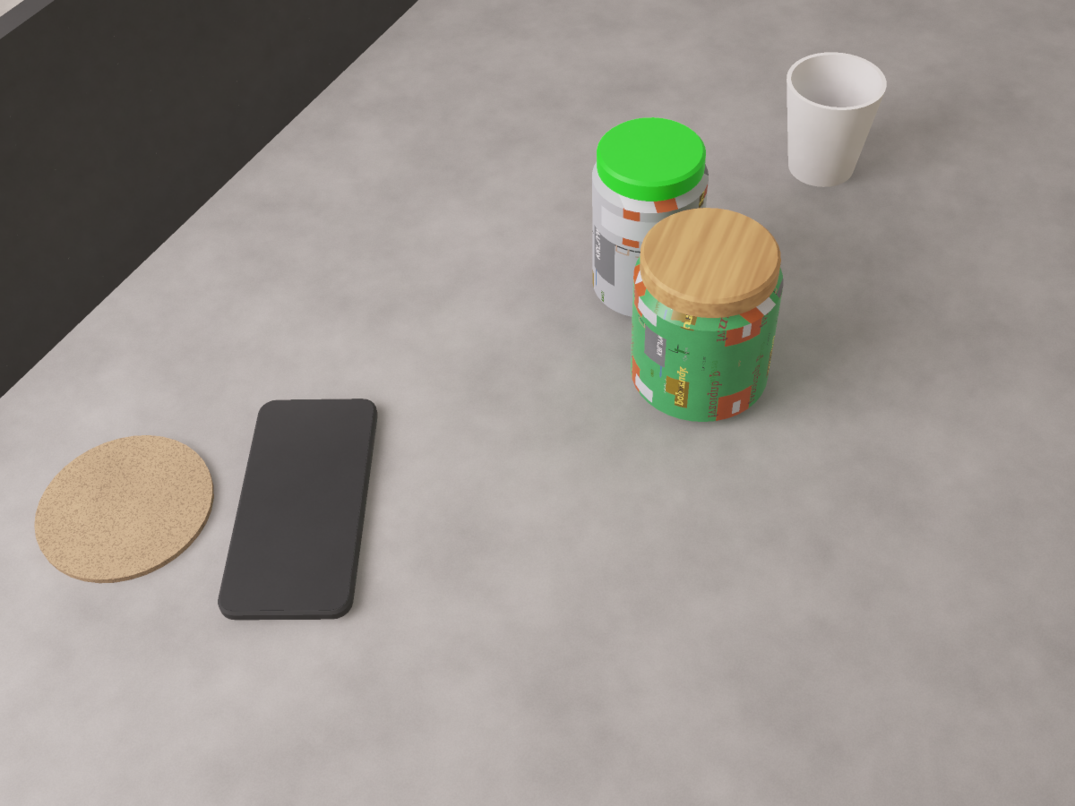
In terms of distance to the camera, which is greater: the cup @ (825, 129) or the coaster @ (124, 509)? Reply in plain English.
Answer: The cup, by depth.
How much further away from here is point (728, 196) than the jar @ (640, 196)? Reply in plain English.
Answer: Roughly 15.8 cm.
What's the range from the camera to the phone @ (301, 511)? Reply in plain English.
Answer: About 68.4 cm.
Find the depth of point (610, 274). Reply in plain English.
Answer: Somewhere near 75.9 cm.
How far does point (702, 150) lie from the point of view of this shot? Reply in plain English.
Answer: It's roughly 71.1 cm from the lens.
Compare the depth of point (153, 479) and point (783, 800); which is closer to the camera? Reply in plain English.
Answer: Closer: point (783, 800)
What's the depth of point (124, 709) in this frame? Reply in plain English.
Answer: 61.7 cm.
